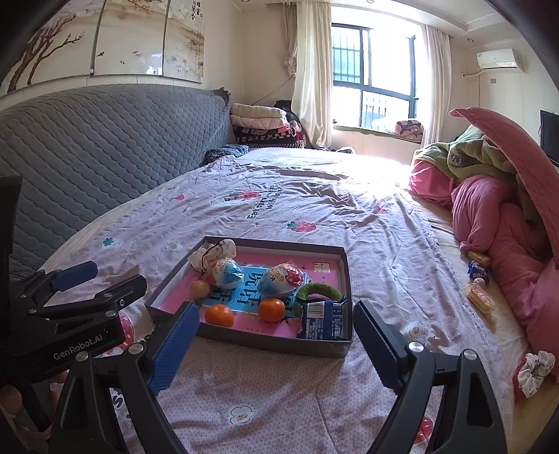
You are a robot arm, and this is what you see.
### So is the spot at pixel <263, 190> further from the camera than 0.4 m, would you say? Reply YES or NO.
YES

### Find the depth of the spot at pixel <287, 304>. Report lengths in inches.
about 12.8 in

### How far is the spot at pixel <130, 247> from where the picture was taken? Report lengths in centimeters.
about 45.6 cm

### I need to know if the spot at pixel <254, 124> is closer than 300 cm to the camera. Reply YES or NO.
YES

